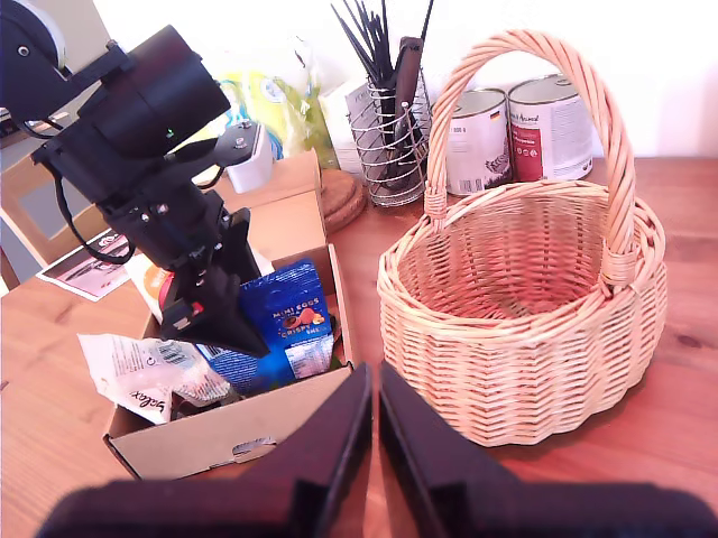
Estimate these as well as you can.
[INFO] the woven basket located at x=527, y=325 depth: 29.9 cm
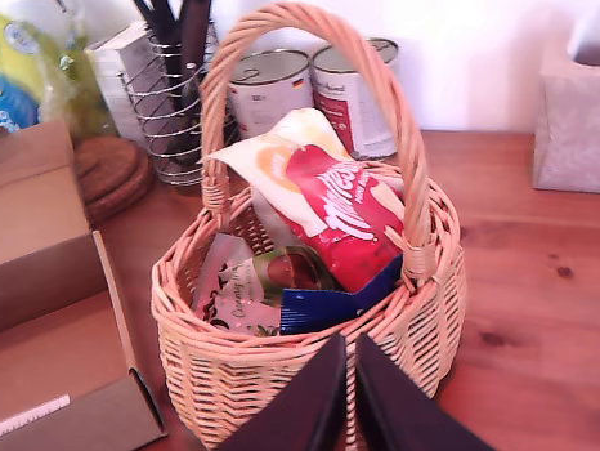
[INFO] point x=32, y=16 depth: 70.9 cm
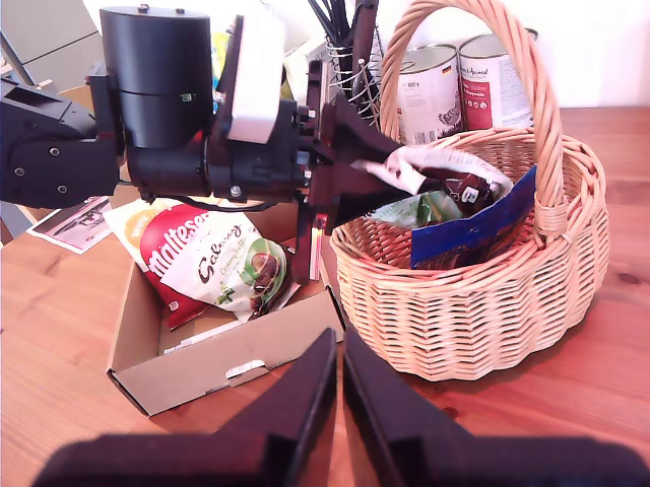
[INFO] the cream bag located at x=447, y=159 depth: 30.9 cm
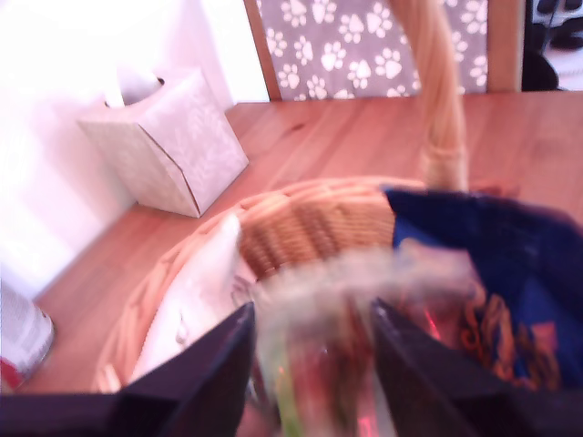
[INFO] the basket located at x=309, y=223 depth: 22.0 cm
